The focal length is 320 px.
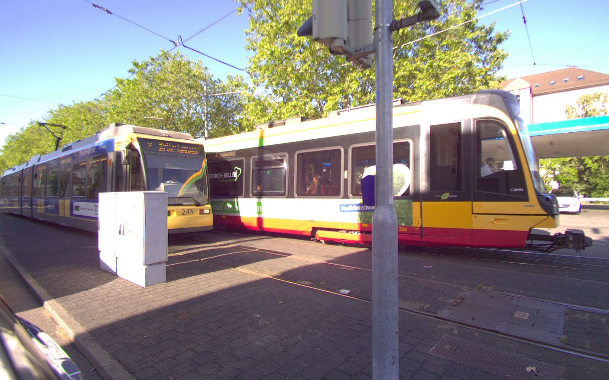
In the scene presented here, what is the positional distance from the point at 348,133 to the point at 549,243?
444cm

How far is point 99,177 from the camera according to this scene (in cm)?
912

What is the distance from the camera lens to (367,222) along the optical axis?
24.0 ft

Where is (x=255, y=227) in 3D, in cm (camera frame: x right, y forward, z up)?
(-135, 970, -115)

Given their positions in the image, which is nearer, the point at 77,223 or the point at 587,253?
the point at 587,253

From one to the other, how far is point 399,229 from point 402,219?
0.24 meters

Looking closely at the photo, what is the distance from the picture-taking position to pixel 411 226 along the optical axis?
21.9 ft

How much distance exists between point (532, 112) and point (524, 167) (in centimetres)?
94

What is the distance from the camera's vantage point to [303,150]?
8.62 m

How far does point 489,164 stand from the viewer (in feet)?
26.1

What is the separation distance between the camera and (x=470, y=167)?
19.8 ft

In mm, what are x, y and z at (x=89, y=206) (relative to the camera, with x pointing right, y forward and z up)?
(-6350, 9578, -517)

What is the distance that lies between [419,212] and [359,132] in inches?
90.3

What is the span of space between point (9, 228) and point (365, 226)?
16322 mm

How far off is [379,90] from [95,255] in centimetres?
774

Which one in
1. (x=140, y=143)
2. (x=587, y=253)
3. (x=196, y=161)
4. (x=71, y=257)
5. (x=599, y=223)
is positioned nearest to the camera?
(x=599, y=223)

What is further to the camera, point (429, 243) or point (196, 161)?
point (196, 161)

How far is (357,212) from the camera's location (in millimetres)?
7455

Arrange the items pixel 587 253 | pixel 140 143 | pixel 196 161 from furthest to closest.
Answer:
pixel 196 161, pixel 140 143, pixel 587 253

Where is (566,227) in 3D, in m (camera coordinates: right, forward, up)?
(4.50, 5.35, -0.64)

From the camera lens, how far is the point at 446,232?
6.30 m

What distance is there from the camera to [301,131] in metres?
8.65

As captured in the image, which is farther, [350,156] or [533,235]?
[350,156]
